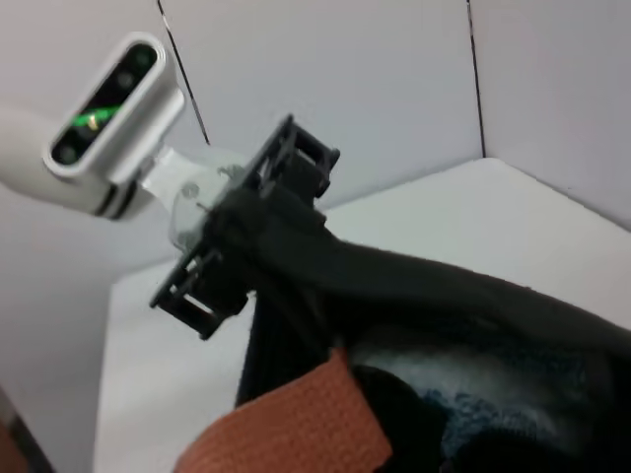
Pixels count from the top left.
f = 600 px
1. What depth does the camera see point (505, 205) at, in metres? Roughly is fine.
0.76 metres.
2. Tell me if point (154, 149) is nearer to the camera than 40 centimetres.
Yes.
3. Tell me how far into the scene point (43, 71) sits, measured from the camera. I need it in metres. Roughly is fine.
0.71 metres.
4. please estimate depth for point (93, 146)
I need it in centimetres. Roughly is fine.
29 centimetres.
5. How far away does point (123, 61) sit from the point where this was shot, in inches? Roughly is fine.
11 inches.
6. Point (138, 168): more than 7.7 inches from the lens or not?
Yes.
